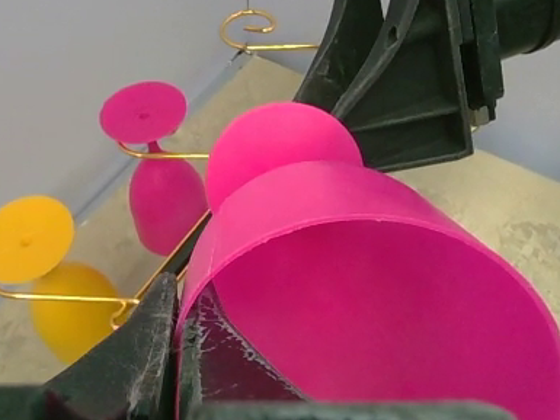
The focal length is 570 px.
What's the distance to the spot at (460, 384) from the camera position? (in metres) Answer: The depth is 0.156 m.
What's the distance to the spot at (451, 112) from the camera position? (in metres) Answer: The depth is 0.264 m.
What's the distance to the spot at (112, 172) from the camera position? (in metres) Answer: The depth is 0.793 m.
